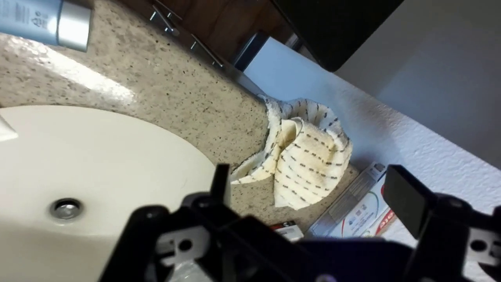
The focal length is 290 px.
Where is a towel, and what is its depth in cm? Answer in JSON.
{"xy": [305, 155], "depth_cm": 42.4}
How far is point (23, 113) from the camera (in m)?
0.300
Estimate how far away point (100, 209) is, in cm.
41.2
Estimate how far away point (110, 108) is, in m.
0.332
